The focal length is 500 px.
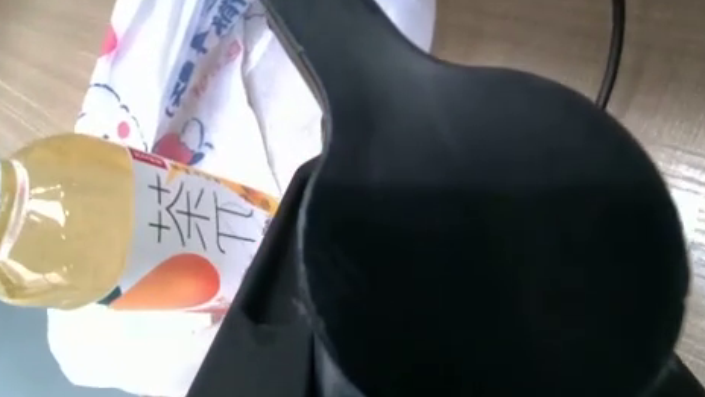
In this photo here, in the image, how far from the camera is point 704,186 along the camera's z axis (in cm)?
18.8

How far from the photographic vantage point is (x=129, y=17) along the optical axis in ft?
0.989

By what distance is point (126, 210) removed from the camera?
0.569ft

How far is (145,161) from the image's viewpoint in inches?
7.40

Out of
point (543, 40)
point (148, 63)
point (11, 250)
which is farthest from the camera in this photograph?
point (148, 63)

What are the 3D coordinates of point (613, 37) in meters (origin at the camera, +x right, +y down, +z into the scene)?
(0.113, -0.070, 0.212)

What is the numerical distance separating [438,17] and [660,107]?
4.72 inches

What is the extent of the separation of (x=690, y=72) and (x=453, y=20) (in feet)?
0.374

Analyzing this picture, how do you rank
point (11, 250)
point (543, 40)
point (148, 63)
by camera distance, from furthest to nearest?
point (148, 63), point (543, 40), point (11, 250)

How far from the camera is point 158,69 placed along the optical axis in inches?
12.33

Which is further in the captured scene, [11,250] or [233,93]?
[233,93]

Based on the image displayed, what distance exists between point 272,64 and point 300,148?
0.065 m

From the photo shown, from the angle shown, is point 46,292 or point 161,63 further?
point 161,63

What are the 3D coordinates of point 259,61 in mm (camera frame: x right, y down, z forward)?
(-60, -88, 321)

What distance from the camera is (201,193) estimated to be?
20.4 centimetres

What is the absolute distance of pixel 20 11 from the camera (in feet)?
1.786

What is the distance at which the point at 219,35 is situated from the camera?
1.090ft

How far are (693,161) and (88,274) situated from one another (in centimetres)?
22.6

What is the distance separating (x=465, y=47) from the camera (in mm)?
255

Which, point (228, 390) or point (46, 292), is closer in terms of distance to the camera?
point (228, 390)

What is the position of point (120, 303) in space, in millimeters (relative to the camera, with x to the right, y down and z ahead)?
(-83, 38, 180)

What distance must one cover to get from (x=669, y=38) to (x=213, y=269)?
0.214 metres

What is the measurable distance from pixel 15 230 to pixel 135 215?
0.036m
